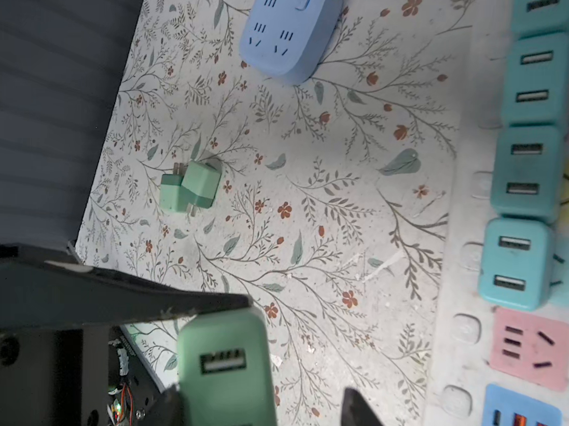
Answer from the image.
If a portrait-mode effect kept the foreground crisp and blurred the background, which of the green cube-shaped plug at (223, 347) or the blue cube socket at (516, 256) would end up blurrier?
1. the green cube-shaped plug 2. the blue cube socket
2
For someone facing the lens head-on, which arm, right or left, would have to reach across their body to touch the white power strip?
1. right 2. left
1
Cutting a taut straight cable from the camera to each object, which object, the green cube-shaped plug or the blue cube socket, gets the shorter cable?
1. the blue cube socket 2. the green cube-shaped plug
2
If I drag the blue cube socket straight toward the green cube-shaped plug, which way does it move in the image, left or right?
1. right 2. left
2
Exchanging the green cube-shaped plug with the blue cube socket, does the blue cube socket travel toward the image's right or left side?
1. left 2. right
1
